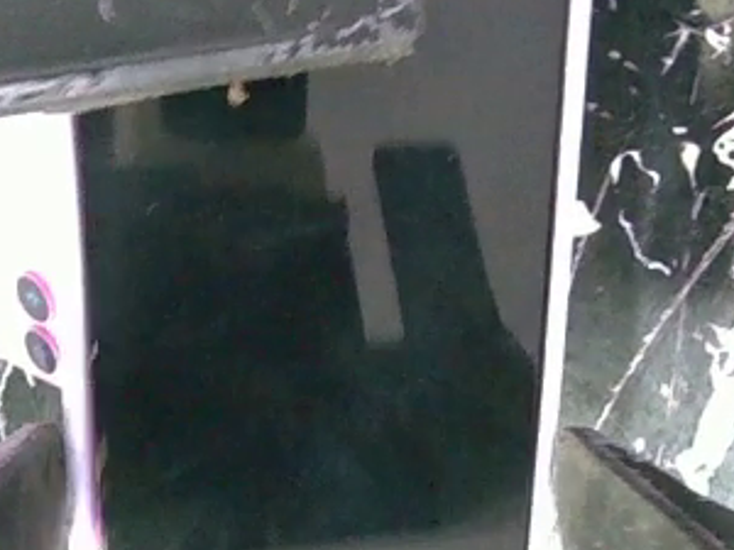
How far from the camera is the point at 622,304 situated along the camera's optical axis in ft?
0.582

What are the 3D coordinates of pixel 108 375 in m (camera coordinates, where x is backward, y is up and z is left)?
(-0.139, -0.015, 0.038)

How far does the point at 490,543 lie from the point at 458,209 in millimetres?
53

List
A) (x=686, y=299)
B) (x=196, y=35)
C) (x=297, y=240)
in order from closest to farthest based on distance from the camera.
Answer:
(x=196, y=35) → (x=297, y=240) → (x=686, y=299)

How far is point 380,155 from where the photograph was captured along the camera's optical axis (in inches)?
5.46

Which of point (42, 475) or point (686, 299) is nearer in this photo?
point (42, 475)

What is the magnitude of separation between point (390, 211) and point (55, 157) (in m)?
0.048

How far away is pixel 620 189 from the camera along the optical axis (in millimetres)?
169

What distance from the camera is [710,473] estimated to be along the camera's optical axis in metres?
0.181

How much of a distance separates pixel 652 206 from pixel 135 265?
0.088 m

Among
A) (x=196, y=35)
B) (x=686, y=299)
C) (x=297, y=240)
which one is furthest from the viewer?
(x=686, y=299)

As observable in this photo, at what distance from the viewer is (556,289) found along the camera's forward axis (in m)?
0.144

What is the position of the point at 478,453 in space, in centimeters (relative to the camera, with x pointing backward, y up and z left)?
(-14.9, -2.8, -1.7)

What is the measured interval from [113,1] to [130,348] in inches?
1.96

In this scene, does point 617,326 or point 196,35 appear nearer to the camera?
point 196,35

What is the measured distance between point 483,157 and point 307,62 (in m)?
0.032

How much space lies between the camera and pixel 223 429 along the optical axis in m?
0.143

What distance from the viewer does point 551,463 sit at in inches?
5.97

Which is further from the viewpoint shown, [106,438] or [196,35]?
[106,438]

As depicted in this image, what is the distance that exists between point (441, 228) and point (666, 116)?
0.046m

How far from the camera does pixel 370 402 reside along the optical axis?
5.71 inches

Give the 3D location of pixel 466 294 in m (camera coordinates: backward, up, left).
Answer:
(-0.144, -0.003, -0.015)

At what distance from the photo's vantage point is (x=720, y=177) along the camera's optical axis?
0.522 ft
